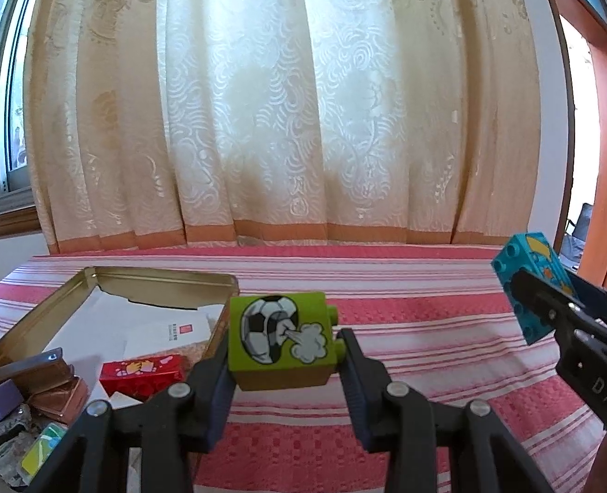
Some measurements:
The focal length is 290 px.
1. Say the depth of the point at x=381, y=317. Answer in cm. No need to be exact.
30 centimetres
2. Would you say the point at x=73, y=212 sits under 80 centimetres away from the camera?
Yes
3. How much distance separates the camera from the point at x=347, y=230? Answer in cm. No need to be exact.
50 centimetres
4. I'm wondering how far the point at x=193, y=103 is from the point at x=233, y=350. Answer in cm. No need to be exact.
39 centimetres
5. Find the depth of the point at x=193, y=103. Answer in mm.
360 millimetres
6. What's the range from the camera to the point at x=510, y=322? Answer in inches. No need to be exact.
11 inches
